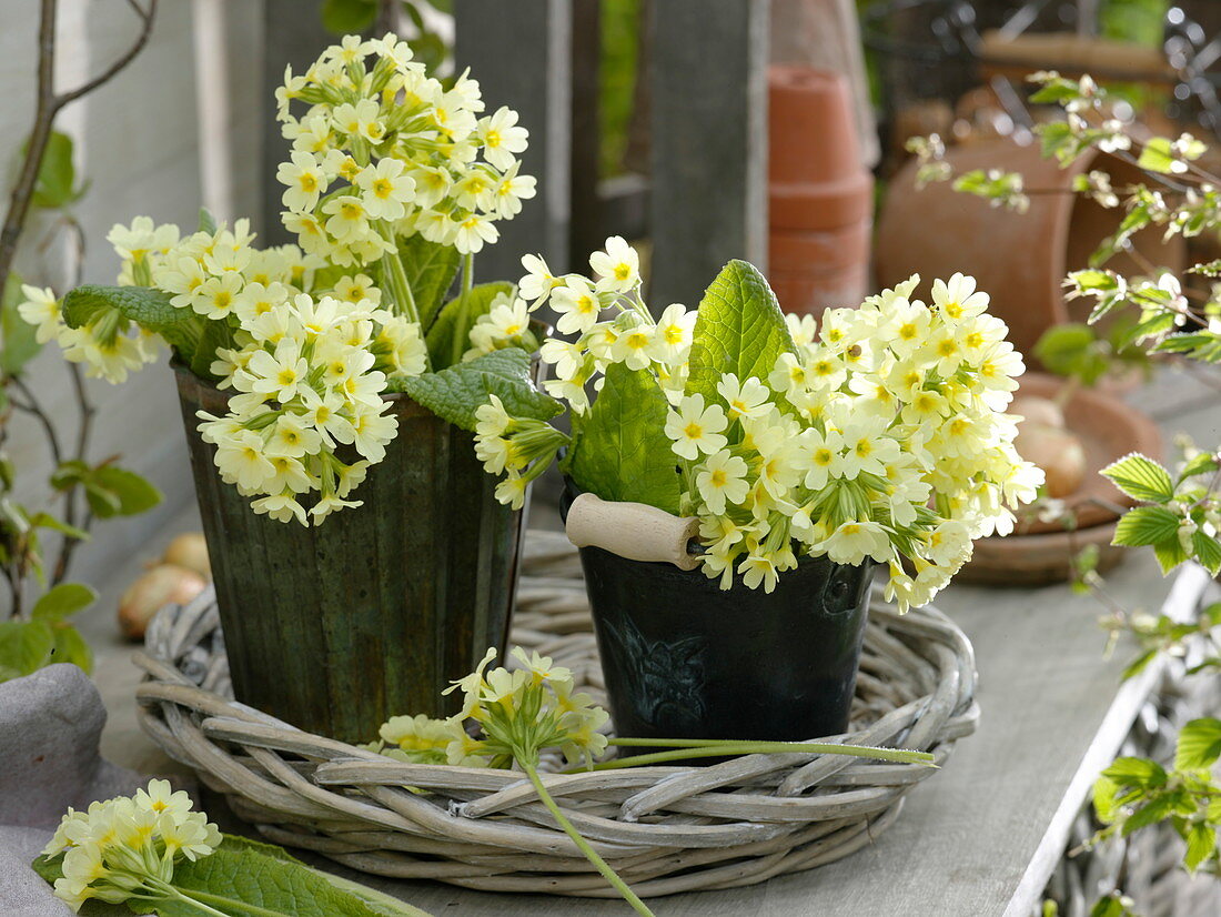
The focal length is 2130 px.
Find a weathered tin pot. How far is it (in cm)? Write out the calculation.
Position in the image: (359, 580)
Edge pixels: (220, 610), (516, 547)
Apparent size = sqrt((516 - 220)^2 + (610 - 547)^2) = 303 px
True size: about 13.9 cm
Distance from the camera = focal length * true size / apparent size = 2130 * 13.9 / 303 = 97.7 cm
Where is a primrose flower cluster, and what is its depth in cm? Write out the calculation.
Position in the image: (804, 425)
Edge pixels: (491, 401), (1038, 469)
Apparent size = sqrt((1038 - 491)^2 + (469 - 401)^2) = 551 px
True size: about 22.9 cm
Distance from the camera = focal length * true size / apparent size = 2130 * 22.9 / 551 = 88.5 cm
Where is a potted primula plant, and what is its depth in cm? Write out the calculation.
Position in the image: (341, 392)
Edge pixels: (341, 734), (345, 40)
Apparent size = sqrt((345 - 341)^2 + (734 - 40)^2) = 694 px
True size: about 30.7 cm
Distance from the camera = focal length * true size / apparent size = 2130 * 30.7 / 694 = 94.2 cm
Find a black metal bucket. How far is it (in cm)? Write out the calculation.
Position in the image: (727, 647)
Edge pixels: (597, 635), (858, 662)
Apparent size = sqrt((858 - 597)^2 + (662 - 635)^2) = 262 px
True size: about 11.5 cm
Distance from the camera = focal length * true size / apparent size = 2130 * 11.5 / 262 = 93.5 cm
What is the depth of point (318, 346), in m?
0.88
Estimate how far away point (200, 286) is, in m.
0.92
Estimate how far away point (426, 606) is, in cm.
98.2
